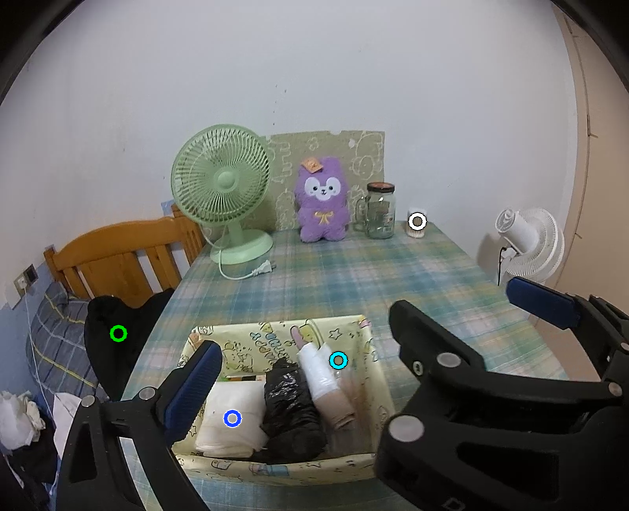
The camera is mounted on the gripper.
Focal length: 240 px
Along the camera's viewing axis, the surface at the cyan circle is 273 millimetres out.
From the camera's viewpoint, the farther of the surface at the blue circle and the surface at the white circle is the surface at the white circle.
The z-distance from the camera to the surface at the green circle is 578 millimetres.
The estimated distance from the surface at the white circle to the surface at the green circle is 976 millimetres.
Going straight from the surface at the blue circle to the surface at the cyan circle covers 140 millimetres.
